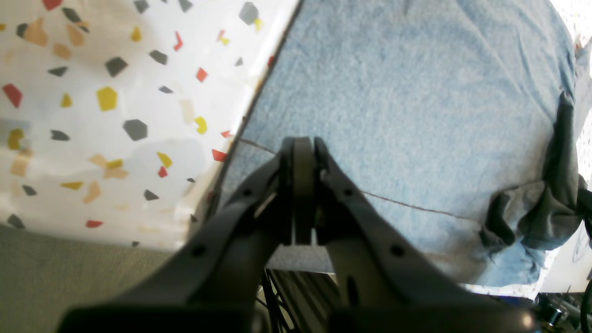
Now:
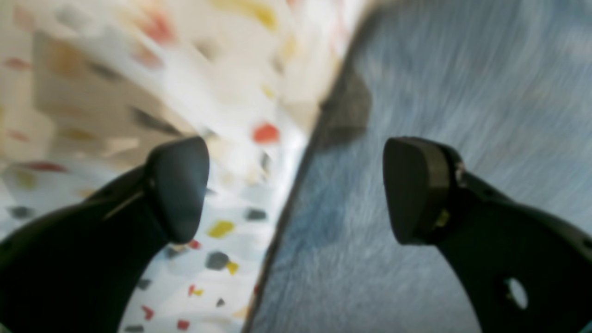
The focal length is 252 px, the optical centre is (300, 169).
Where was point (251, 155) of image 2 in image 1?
out of view
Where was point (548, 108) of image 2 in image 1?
out of view
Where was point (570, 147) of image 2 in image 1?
[481, 30]
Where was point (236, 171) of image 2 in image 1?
out of view
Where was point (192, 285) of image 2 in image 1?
[223, 25]
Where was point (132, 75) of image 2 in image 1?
out of view
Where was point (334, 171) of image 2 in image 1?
out of view
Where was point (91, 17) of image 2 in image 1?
out of view
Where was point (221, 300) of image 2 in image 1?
[242, 57]
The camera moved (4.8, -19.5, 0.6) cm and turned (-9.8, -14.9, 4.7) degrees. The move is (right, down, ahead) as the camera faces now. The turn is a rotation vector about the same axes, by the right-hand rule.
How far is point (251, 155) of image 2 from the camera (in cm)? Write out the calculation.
In image 1: out of view, so can't triangulate
Estimated depth ≈ 12.9 cm
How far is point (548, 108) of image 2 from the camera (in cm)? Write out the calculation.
In image 1: out of view, so can't triangulate
Estimated depth ≈ 15.8 cm
